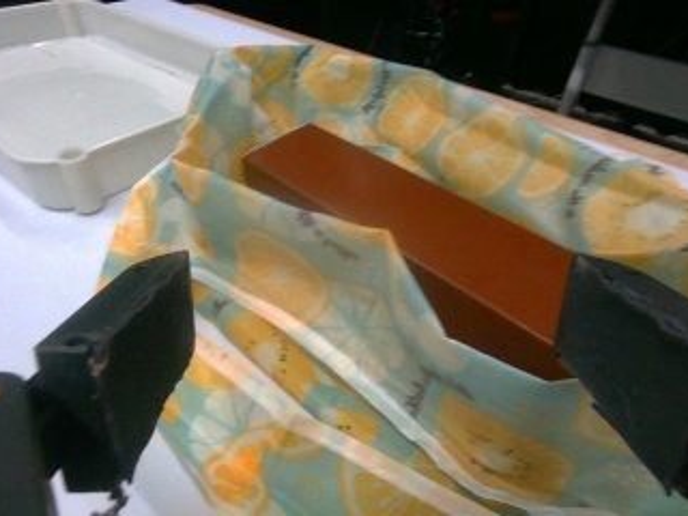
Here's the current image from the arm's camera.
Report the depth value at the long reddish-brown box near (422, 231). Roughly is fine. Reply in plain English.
19 cm.
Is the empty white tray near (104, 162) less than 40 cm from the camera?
yes
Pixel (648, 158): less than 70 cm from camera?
yes
